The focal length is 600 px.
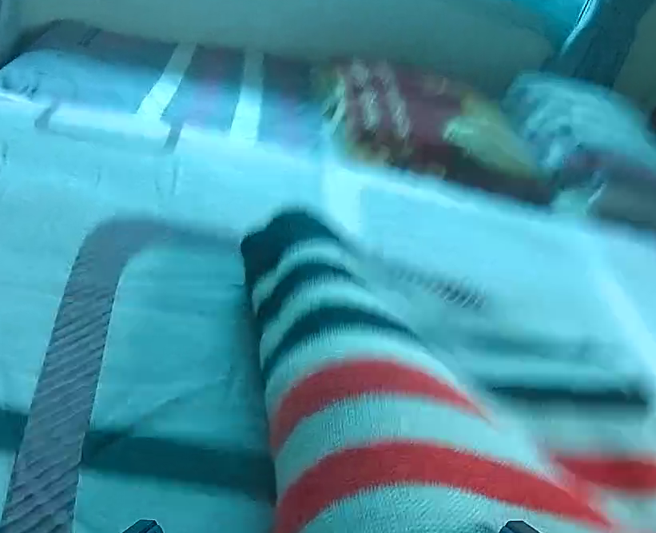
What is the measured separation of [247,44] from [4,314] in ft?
5.22

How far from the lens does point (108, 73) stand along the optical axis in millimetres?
1278

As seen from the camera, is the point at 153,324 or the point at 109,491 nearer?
the point at 109,491

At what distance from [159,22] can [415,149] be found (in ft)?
3.00

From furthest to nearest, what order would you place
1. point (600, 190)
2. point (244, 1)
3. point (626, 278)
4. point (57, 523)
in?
point (244, 1) → point (600, 190) → point (626, 278) → point (57, 523)

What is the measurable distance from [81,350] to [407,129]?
104.3cm

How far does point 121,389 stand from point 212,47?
1621 mm

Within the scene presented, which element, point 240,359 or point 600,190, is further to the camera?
point 600,190

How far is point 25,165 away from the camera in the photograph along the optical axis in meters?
0.35

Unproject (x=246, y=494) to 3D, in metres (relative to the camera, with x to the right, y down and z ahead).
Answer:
(-0.032, 0.086, 0.214)

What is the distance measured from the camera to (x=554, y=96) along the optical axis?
1.59 m

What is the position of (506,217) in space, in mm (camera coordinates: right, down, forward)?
(147, -44, 479)

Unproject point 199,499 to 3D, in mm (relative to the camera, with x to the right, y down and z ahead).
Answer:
(-49, 85, 206)

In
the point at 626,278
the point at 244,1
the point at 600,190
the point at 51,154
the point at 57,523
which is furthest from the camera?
the point at 244,1

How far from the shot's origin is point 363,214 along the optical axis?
0.41 meters

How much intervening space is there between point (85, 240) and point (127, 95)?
98.3 cm

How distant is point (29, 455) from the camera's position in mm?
197

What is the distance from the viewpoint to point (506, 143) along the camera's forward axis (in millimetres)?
1355

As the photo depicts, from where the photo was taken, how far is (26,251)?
11.37 inches

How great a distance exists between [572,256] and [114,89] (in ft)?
3.44

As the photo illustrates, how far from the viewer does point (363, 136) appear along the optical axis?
1.18 m

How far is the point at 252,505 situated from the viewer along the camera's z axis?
21.1cm

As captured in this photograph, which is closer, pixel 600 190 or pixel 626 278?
pixel 626 278
